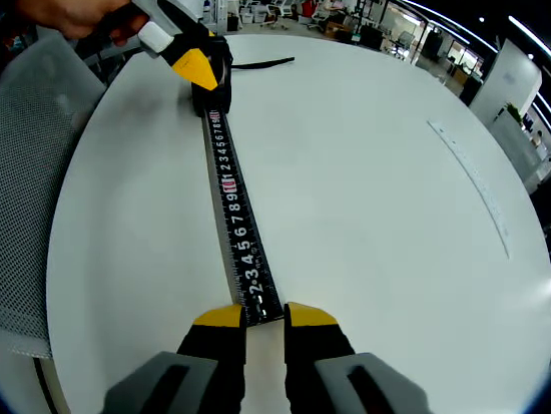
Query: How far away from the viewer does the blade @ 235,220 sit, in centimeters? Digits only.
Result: 14.5
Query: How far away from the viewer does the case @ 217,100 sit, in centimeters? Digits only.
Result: 20.7
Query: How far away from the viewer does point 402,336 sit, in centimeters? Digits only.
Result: 12.4
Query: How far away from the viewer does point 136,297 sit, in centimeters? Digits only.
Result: 11.6
